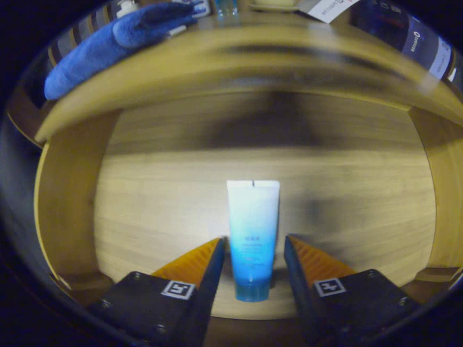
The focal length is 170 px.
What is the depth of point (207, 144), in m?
0.193
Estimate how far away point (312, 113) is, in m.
0.205
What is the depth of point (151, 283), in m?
0.061
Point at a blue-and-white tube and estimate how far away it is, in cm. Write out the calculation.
Position in the image: (253, 232)
Opposite edges: (228, 241), (277, 241)
Size in pixels = 277 - 228 = 49 px
Physical size ~ 4.1 cm
Depth = focal length * physical size / size in pixels = 170 * 4.1 / 49 = 14.2 cm
